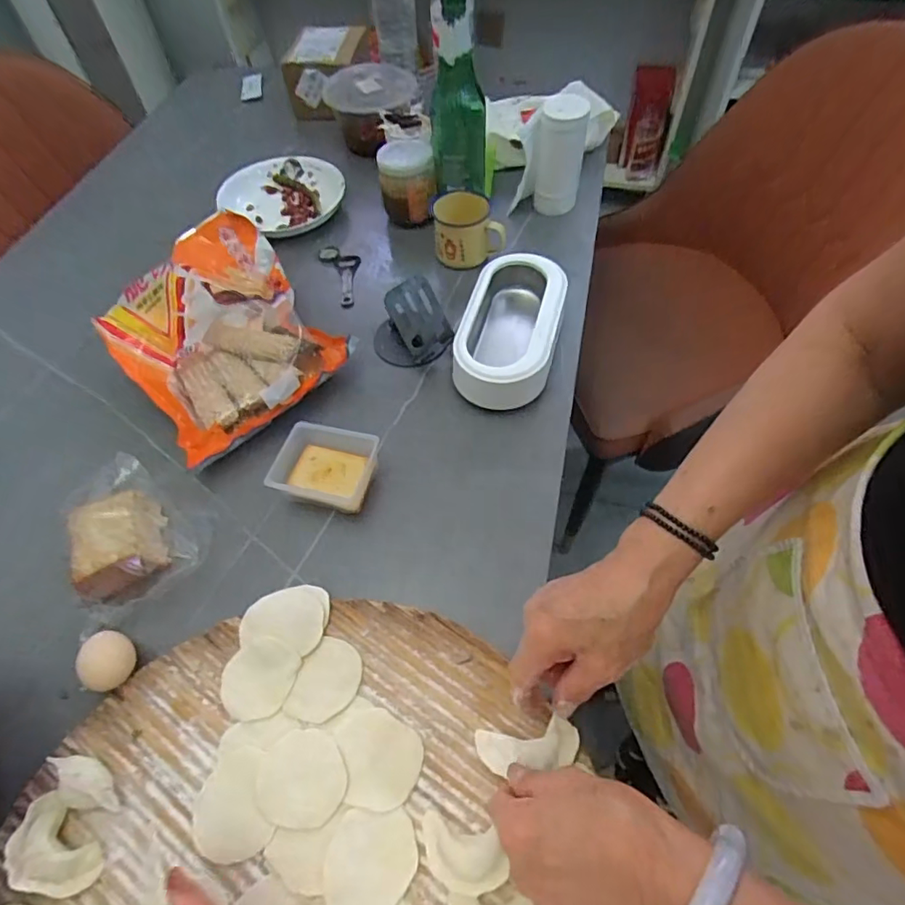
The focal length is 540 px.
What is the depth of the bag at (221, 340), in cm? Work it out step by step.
Edges: (129, 377), (278, 258)
Actual span ≈ 21.2 cm
Span in the image = sqrt((278 - 129)^2 + (377 - 258)^2) = 191 px
Depth = focal length * actual span / span in the image = 540 * 21.2 / 191 = 59.9 cm
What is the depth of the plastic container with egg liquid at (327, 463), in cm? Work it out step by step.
Edges: (279, 450), (373, 477)
Actual span ≈ 9.5 cm
Span in the image = sqrt((373 - 279)^2 + (477 - 450)^2) = 98 px
Depth = focal length * actual span / span in the image = 540 * 9.5 / 98 = 52.3 cm
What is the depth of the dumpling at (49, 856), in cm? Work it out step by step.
Edges: (55, 789), (55, 899)
Actual span ≈ 7.3 cm
Span in the image = 899 - 789 = 110 px
Depth = focal length * actual span / span in the image = 540 * 7.3 / 110 = 35.8 cm
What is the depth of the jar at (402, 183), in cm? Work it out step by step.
Edges: (402, 139), (413, 227)
Actual span ≈ 12.1 cm
Span in the image = sqrt((413 - 402)^2 + (227 - 139)^2) = 89 px
Depth = focal length * actual span / span in the image = 540 * 12.1 / 89 = 73.4 cm
